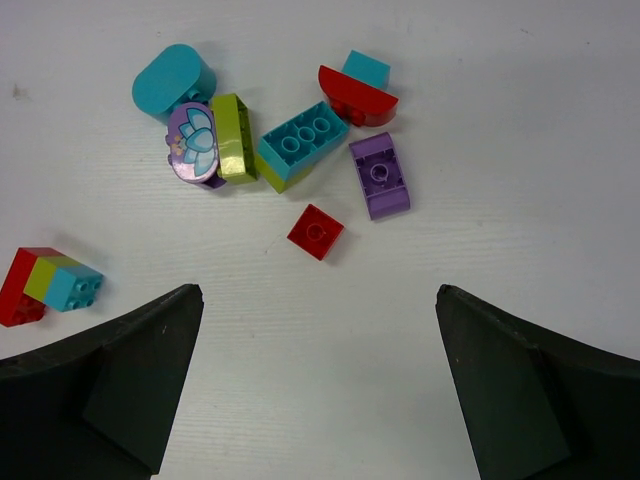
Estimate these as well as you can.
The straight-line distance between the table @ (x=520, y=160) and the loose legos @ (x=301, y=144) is 16.7 cm.
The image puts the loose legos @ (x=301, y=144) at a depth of 28.6 cm.
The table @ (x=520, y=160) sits 29.7 cm from the camera.
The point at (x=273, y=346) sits 31.6 cm from the camera.
